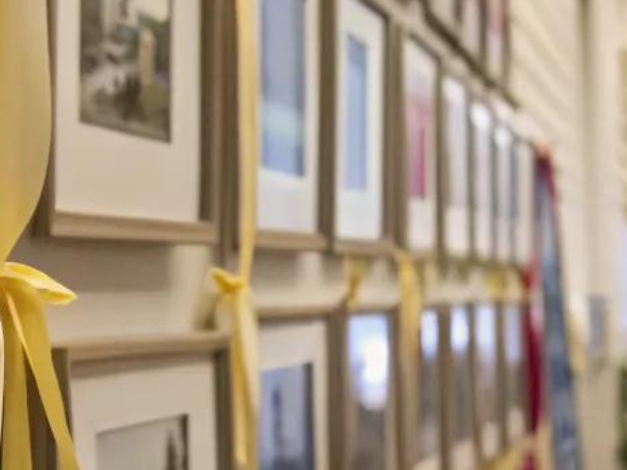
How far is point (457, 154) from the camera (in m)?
1.80
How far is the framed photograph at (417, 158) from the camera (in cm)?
159.3
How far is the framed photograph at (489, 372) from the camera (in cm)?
206.4
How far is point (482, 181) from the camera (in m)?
2.03
